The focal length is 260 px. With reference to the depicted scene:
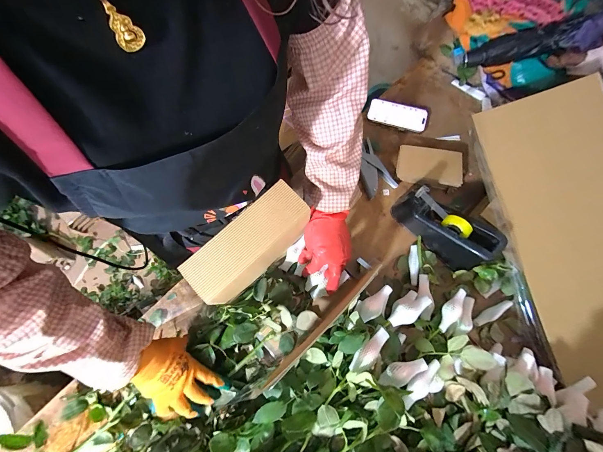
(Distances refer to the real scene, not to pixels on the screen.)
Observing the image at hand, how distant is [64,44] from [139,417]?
56.6 cm

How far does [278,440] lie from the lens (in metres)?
0.383

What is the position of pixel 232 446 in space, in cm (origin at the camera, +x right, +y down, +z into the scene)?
(-10.4, 33.6, 39.7)

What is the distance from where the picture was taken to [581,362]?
602 millimetres

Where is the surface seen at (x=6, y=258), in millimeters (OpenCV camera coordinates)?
(-310, 34, 275)

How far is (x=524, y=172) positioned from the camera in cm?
74.2

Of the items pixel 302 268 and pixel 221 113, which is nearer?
pixel 221 113

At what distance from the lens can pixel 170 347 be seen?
1.435ft

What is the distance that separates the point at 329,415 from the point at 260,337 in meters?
0.199

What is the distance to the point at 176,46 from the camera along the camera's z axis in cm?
18.7

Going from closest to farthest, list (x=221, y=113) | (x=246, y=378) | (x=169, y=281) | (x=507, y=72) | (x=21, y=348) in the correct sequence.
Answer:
1. (x=221, y=113)
2. (x=21, y=348)
3. (x=246, y=378)
4. (x=507, y=72)
5. (x=169, y=281)

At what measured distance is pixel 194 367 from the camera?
451 mm

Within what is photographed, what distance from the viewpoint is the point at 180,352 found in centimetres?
44.7

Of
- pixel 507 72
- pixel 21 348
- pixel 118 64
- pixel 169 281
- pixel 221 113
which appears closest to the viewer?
pixel 118 64

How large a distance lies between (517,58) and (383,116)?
0.957 ft

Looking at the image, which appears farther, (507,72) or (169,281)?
(169,281)

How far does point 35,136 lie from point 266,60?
17.8cm

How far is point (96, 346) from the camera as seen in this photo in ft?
1.136

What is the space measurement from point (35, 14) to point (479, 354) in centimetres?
58.0

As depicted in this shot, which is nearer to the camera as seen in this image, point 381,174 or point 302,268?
point 302,268

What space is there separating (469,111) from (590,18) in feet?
0.753

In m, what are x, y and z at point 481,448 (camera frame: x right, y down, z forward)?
(0.281, 0.346, 0.407)

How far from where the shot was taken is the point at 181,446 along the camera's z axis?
46.6cm
